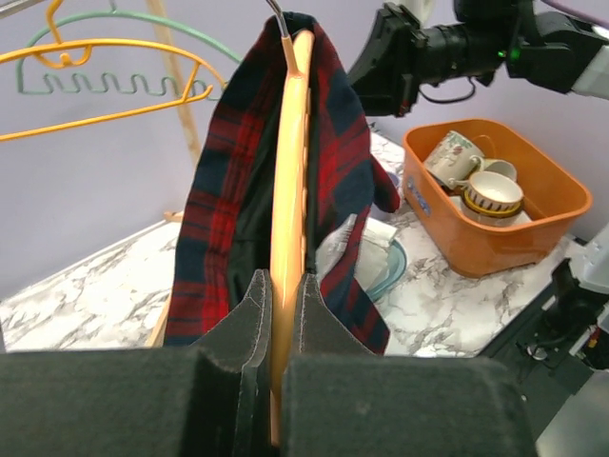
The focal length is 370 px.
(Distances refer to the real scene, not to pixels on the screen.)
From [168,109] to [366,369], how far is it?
90.7cm

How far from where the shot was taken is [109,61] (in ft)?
2.336

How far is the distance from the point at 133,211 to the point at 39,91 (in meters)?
0.329

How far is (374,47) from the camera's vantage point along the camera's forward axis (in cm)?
38.9

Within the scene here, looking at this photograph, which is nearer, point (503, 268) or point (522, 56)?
point (522, 56)

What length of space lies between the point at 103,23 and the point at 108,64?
0.231 feet

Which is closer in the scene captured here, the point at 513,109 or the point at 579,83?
the point at 579,83

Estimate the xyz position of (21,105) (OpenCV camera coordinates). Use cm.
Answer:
(-51.6, -23.1, 66.6)

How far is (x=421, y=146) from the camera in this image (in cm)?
94.3

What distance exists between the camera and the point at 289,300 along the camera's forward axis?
11.0 cm

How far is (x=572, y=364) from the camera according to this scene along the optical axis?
64.8 cm

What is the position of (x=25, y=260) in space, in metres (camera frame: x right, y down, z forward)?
(-0.625, 0.060, 0.817)

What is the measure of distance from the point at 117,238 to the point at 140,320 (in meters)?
0.271

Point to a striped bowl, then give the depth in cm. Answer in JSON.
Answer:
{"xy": [492, 198], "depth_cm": 77.2}

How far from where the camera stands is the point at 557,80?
0.391 m

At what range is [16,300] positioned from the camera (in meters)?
0.812

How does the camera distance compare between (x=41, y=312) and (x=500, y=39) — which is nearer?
(x=500, y=39)

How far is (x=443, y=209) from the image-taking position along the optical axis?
76.5cm
